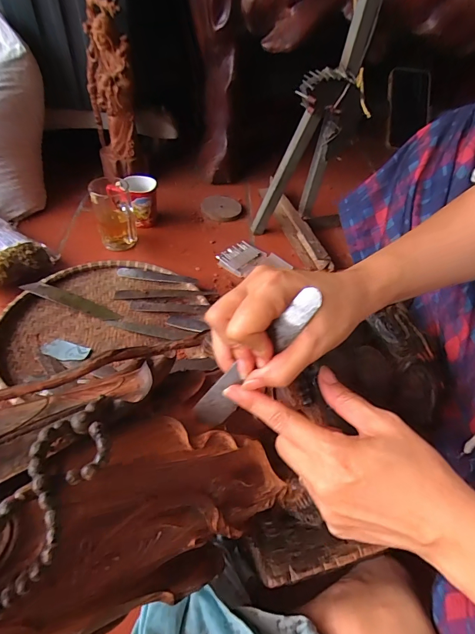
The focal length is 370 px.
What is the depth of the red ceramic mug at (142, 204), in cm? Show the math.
Endpoints: (136, 175), (151, 227)
Actual size: about 12.1 cm
Apparent size = sqrt((151 - 136)^2 + (227 - 175)^2) = 54 px
Depth = focal length * actual size / apparent size = 370 * 12.1 / 54 = 82.9 cm
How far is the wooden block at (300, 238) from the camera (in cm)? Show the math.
Endpoints: (281, 198), (331, 271)
Actual size: about 19.8 cm
Apparent size = sqrt((331 - 281)^2 + (271 - 198)^2) = 88 px
Depth = focal length * actual size / apparent size = 370 * 19.8 / 88 = 83.2 cm
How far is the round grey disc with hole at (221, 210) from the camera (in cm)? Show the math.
Endpoints: (200, 208), (242, 208)
Actual size: about 10.4 cm
Apparent size = 242 - 200 = 42 px
Depth = focal length * actual size / apparent size = 370 * 10.4 / 42 = 91.6 cm
